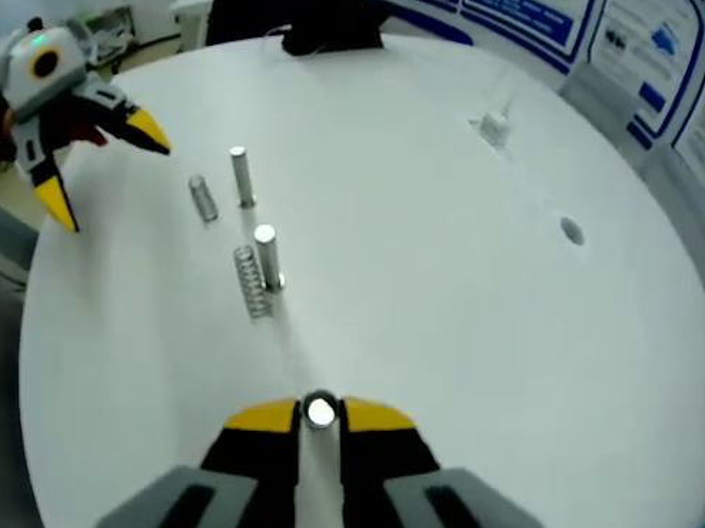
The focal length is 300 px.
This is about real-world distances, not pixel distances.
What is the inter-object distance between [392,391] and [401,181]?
198 millimetres

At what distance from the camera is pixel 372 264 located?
0.231 metres

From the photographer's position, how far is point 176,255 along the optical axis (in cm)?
21.0

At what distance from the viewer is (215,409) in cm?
15.6

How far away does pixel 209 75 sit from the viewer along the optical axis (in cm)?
40.2

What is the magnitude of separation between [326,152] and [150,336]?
0.792ft

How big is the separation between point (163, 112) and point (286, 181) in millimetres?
254

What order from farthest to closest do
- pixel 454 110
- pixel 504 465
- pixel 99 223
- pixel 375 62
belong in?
pixel 375 62
pixel 454 110
pixel 99 223
pixel 504 465

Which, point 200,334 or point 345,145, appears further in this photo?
point 345,145

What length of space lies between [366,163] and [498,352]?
21.6cm

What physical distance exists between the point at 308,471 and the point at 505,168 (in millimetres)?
382

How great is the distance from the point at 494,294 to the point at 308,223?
0.166m

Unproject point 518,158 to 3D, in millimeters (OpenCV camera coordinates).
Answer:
(238, -146, 361)

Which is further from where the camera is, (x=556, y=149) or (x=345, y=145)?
(x=556, y=149)

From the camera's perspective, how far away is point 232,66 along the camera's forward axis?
42.6 cm

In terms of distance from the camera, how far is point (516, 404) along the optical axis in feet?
0.597

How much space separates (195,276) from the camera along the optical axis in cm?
20.3

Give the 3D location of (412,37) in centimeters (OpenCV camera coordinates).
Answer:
(19.0, -63.7, 66.9)

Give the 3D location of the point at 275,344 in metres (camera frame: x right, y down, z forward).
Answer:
(-0.049, 0.052, 0.186)

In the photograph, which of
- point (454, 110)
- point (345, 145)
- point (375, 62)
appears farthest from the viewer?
point (375, 62)

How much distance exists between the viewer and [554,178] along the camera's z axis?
355mm

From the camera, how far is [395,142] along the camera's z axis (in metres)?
0.327

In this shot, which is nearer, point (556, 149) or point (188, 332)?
point (188, 332)
